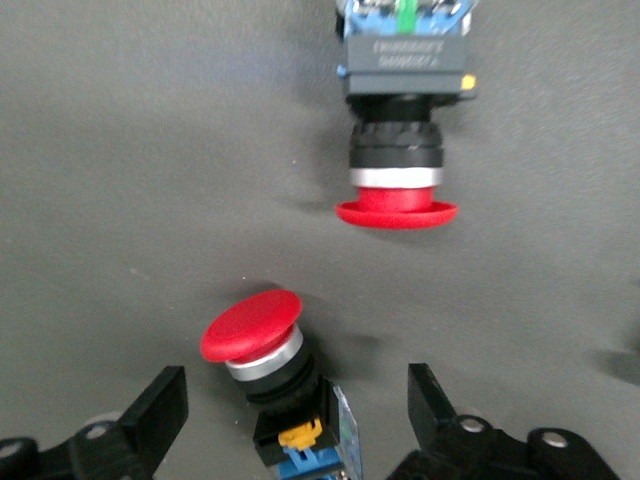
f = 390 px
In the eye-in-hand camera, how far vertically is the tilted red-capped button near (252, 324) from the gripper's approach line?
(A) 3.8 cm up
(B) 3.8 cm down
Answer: A
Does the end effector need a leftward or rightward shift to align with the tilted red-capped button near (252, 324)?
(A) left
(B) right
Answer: A
